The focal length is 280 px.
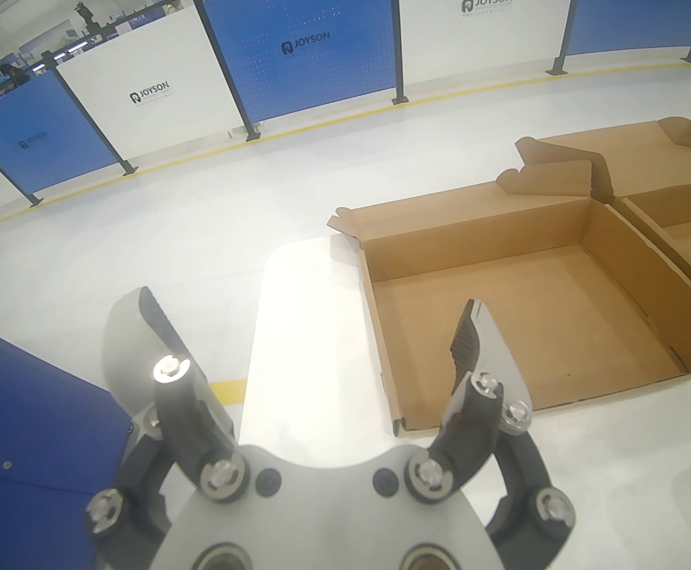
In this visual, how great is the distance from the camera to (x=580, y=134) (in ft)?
1.65

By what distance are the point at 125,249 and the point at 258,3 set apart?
2095 millimetres

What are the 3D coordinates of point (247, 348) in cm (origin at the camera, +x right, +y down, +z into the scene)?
(-44.6, 29.0, 124.3)

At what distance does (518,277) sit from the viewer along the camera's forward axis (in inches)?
14.73

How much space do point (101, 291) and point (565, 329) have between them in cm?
225.6

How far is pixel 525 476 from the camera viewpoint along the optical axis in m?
0.07

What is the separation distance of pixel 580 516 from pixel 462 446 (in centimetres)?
26.7

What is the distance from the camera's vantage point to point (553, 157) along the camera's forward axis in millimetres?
445

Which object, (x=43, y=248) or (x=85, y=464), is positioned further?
(x=43, y=248)

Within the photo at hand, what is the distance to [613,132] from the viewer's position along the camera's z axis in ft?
1.66

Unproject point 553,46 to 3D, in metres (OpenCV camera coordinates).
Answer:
(1.846, -2.114, 2.336)

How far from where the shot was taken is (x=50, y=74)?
2.10 metres

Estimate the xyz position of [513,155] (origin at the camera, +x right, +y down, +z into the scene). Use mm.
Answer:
(1077, -834, 1796)

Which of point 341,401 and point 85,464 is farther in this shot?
point 85,464

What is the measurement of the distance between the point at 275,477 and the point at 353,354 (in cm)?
29.2

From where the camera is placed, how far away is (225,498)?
0.05 m

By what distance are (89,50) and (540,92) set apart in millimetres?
3841

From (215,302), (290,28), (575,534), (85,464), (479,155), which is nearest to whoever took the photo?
(575,534)

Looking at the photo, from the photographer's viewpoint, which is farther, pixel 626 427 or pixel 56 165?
pixel 56 165

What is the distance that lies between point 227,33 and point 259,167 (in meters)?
1.06

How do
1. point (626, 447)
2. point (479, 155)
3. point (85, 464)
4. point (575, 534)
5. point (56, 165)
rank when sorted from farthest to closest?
point (56, 165)
point (479, 155)
point (85, 464)
point (626, 447)
point (575, 534)

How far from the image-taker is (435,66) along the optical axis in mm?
2447

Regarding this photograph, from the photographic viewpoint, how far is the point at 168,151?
9.440 feet
